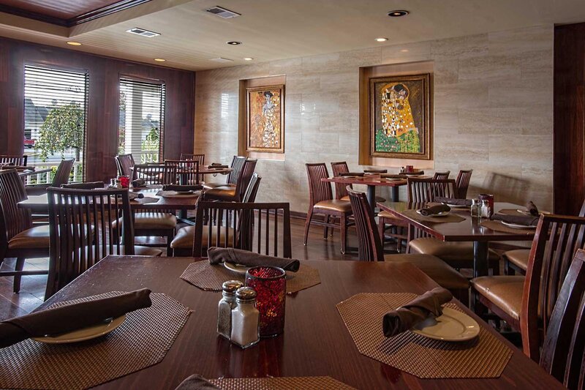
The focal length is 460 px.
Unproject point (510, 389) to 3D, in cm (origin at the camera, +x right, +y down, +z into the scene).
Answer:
(39, 35, 82)

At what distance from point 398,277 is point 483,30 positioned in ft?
15.7

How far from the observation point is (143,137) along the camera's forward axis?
812 cm

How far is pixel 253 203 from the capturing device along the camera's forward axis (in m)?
2.04

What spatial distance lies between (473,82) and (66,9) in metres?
5.06

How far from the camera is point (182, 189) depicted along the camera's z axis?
363 cm

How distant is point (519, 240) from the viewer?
2.26m

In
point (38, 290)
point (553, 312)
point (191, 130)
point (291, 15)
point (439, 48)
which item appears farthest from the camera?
point (191, 130)

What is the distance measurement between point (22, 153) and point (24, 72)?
1147 millimetres

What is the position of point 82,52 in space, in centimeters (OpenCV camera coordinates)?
(-324, -220, 703)

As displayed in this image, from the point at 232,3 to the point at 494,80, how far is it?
319cm

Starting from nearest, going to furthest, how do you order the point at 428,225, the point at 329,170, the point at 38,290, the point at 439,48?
1. the point at 428,225
2. the point at 38,290
3. the point at 439,48
4. the point at 329,170

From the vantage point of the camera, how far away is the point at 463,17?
481 centimetres

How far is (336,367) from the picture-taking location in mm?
894

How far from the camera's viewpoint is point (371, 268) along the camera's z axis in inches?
62.7

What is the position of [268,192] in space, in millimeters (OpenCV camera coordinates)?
(-411, -38, 7863)

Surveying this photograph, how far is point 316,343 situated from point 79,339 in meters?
0.50

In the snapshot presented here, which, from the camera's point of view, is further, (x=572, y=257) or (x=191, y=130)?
(x=191, y=130)

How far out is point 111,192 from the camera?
8.16 feet

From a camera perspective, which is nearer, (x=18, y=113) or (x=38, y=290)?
(x=38, y=290)

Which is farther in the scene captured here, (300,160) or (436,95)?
(300,160)

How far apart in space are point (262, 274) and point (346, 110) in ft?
19.2

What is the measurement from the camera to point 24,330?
0.92 meters
